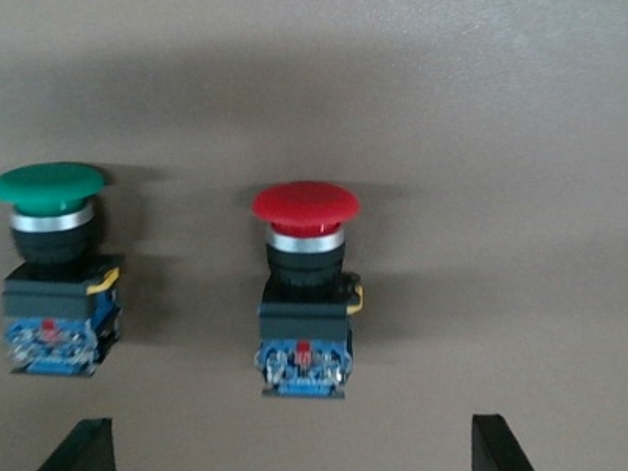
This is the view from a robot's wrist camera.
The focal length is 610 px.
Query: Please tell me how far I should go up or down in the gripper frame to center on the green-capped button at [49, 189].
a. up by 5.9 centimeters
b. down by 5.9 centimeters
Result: a.
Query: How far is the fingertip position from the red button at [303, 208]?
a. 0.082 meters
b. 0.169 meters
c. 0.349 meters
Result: a.
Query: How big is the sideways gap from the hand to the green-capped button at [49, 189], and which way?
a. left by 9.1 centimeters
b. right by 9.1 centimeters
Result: a.
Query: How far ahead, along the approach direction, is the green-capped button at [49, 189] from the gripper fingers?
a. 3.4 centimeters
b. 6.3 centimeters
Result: b.
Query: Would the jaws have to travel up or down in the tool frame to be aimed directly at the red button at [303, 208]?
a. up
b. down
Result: a.
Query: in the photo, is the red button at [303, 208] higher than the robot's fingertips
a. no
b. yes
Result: b.
